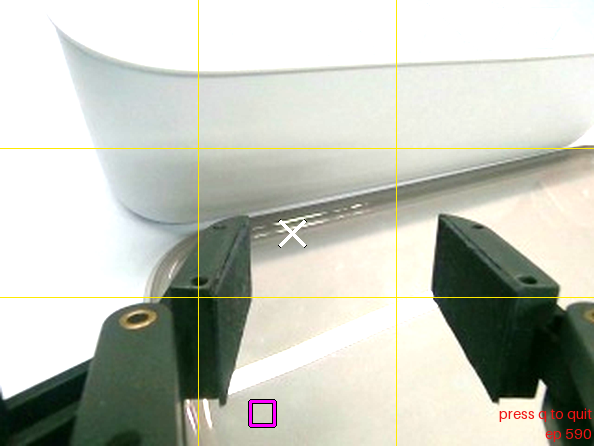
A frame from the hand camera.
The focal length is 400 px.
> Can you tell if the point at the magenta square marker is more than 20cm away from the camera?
no
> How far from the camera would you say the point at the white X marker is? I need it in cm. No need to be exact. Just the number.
17
